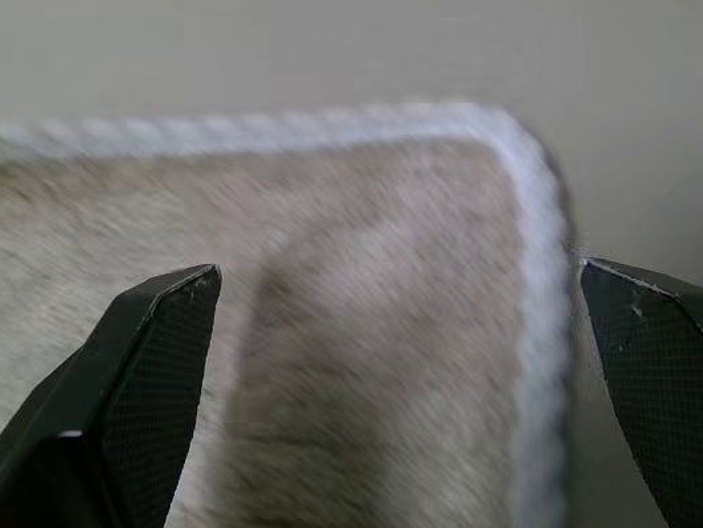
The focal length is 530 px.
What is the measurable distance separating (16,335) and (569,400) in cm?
11.5

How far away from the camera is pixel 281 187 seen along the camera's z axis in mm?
128

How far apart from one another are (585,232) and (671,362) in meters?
0.049

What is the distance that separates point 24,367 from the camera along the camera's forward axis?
10.8 centimetres

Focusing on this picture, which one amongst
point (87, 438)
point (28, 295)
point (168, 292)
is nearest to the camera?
point (87, 438)

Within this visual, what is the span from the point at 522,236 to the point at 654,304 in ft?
0.139

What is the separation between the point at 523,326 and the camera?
0.349ft

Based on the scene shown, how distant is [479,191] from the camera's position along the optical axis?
4.85 inches

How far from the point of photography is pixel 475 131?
5.20 inches

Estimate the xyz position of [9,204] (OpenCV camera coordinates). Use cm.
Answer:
(-8.6, -1.5, 12.9)

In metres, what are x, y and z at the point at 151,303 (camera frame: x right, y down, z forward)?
(-0.027, 0.005, 0.071)

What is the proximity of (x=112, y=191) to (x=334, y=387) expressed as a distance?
7.6 cm

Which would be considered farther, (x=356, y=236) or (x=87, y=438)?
(x=356, y=236)

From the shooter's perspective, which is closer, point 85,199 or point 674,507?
point 674,507

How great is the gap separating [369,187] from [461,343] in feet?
0.144

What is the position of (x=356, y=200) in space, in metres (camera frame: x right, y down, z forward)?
(0.001, -0.015, 0.125)

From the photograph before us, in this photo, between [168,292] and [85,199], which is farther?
[85,199]

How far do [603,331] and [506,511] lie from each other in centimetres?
3.5

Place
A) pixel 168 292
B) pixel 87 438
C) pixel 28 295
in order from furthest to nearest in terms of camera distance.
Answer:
pixel 28 295
pixel 168 292
pixel 87 438

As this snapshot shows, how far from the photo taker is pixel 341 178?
0.128 meters

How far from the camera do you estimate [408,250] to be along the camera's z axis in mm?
117

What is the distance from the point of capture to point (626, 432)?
0.083 m

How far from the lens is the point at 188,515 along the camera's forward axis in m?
0.092
